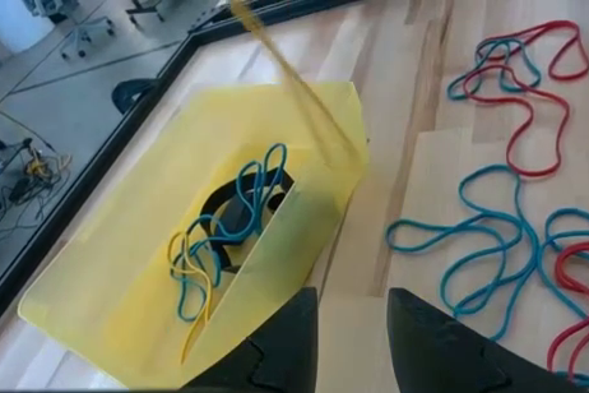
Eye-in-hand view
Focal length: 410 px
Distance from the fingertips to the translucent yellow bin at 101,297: 31.8 cm.
